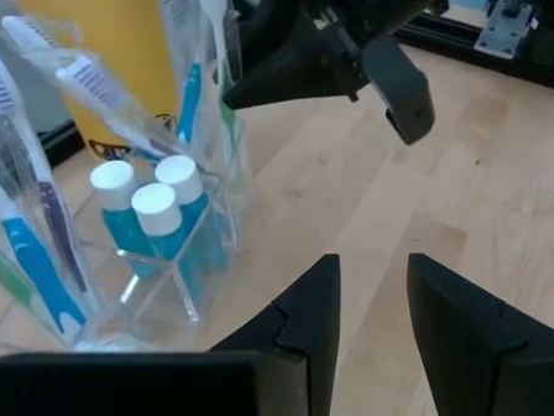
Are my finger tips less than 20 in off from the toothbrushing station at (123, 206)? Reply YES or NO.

YES

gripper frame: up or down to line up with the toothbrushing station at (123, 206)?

down

